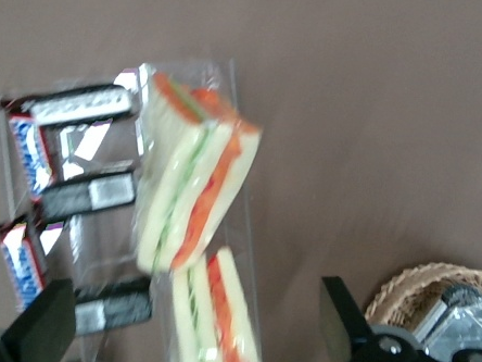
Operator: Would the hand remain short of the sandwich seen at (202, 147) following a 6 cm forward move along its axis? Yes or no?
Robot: Yes
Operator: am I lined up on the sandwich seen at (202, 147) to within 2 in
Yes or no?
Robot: Yes
